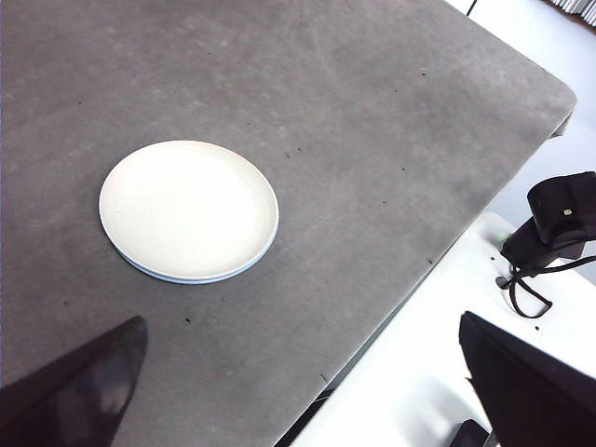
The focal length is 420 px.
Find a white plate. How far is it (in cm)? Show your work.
Position in the image: (187, 209)
Endpoints: (99, 212), (278, 212)
Size in pixels = 278 - 99 = 179 px
Actual size ~ 20.8 cm
Distance from the camera = focal length * actual size / size in pixels = 420 * 20.8 / 179 = 48.8 cm
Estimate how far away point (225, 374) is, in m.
0.43
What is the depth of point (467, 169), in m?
0.69
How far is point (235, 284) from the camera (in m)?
0.49
